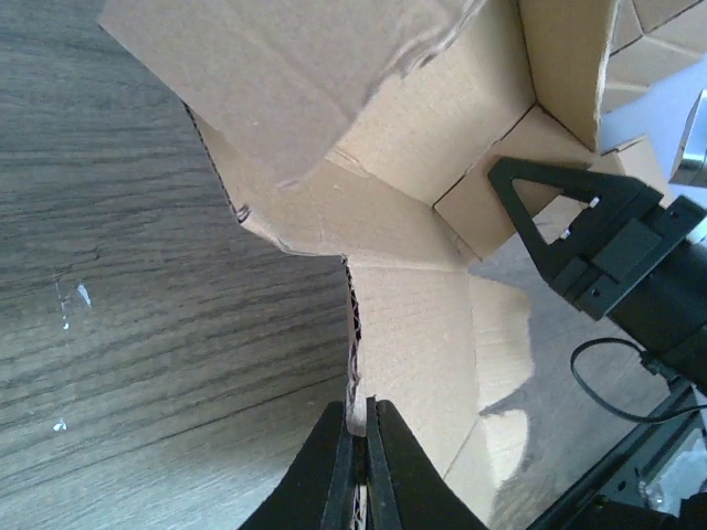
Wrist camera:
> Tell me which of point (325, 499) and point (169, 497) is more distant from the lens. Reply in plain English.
Of point (325, 499) and point (169, 497), the more remote from the camera is point (169, 497).
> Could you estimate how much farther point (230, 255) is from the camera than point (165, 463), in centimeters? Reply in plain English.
The front-to-back separation from point (165, 463) back to point (230, 255) is 4.4 centimetres.
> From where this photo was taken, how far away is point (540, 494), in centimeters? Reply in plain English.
In camera coordinates, point (540, 494) has a depth of 38.0 centimetres.
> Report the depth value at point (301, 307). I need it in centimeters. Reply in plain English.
From the viewpoint of this photo, point (301, 307) is 28.7 centimetres away.
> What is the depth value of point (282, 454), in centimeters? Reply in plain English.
Measured from the camera, point (282, 454) is 26.0 centimetres away.
